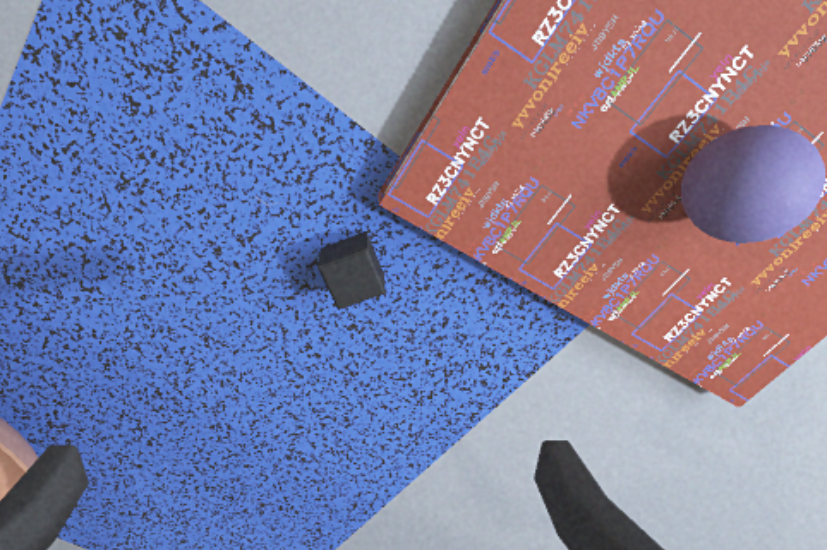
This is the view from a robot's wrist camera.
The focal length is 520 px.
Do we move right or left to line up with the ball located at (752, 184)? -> Right
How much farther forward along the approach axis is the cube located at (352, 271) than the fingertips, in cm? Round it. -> 12 centimetres
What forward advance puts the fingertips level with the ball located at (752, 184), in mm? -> 85 millimetres
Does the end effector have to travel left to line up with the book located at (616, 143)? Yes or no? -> No
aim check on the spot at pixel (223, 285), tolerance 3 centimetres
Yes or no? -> No
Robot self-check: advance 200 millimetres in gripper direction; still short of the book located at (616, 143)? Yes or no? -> No
